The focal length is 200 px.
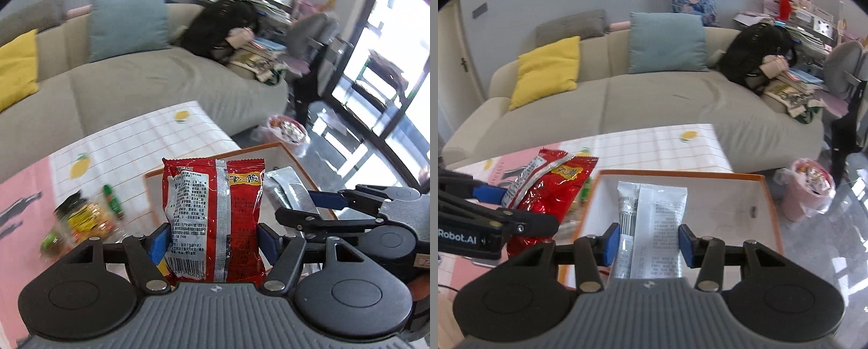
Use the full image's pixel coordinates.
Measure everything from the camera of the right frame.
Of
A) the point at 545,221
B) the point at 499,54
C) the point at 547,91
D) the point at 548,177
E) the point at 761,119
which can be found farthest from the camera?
the point at 499,54

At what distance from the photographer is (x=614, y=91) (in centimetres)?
87.6

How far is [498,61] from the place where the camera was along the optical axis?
1049 millimetres

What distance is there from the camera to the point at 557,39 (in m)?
0.960

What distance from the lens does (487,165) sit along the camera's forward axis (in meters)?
0.609

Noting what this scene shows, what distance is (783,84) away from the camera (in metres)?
0.725

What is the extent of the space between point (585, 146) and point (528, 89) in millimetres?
702

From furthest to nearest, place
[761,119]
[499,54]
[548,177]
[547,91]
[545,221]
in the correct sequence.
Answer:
[499,54], [547,91], [761,119], [548,177], [545,221]

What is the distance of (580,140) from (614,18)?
3.418ft

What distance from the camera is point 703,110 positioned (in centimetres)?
69.1

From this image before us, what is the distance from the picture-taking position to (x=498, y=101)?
1021mm

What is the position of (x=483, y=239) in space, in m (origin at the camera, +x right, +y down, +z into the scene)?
(-0.078, 0.027, 0.067)

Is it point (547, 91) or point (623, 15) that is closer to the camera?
point (547, 91)

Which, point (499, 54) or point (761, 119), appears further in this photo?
point (499, 54)

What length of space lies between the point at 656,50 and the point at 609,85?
0.334 m

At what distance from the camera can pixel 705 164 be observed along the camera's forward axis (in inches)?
19.94

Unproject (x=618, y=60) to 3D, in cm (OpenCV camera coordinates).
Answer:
(-19.1, -73.8, 107.0)

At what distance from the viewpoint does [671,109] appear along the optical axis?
2.302ft

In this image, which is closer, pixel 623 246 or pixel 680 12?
pixel 623 246

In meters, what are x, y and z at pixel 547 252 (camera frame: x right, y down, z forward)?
(-0.044, 0.031, 0.075)

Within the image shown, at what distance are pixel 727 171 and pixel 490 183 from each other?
29.71 inches

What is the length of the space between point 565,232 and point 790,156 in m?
0.908

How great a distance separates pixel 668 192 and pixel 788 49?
1.086 metres
